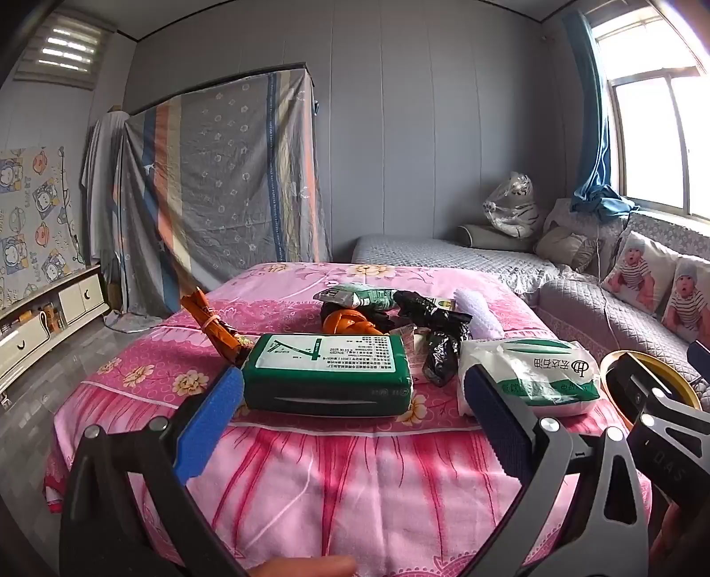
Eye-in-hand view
(1) So how far away from us is the spot at pixel (471, 123) in this picture?
Solution: 1.78 metres.
(2) Could you figure out which of the spot at pixel (387, 173) and the spot at pixel (317, 227) is farther away?
Solution: The spot at pixel (387, 173).
(3) What's the camera's distance to the spot at pixel (226, 84)?
Solution: 1.23 metres.
